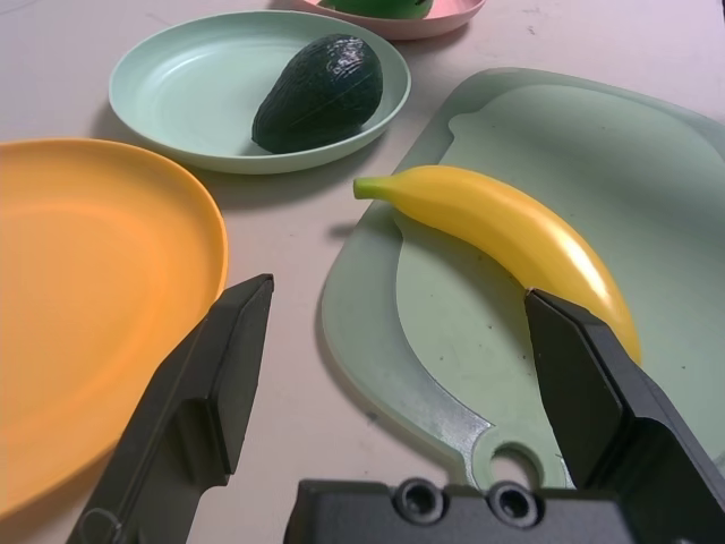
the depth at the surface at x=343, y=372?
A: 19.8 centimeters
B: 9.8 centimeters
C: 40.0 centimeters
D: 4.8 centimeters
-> A
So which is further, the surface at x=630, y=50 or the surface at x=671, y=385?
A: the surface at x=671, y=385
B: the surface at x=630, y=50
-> B
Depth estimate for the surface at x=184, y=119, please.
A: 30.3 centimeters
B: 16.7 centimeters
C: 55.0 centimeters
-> A
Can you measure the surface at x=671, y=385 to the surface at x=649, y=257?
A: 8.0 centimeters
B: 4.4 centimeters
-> A
